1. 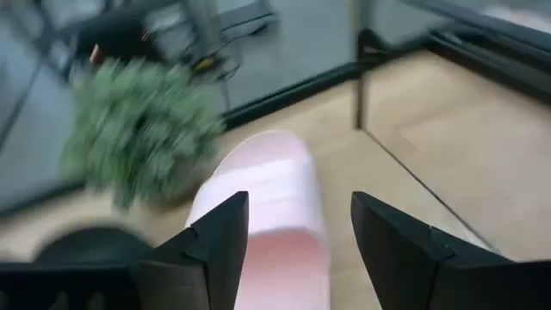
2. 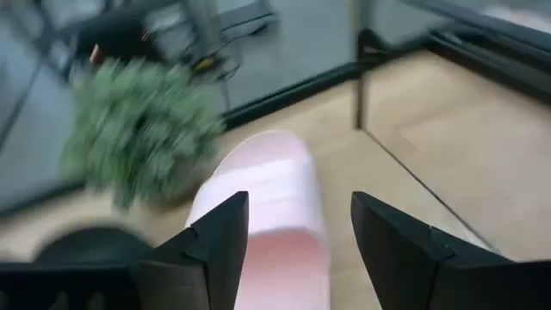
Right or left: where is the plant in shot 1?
left
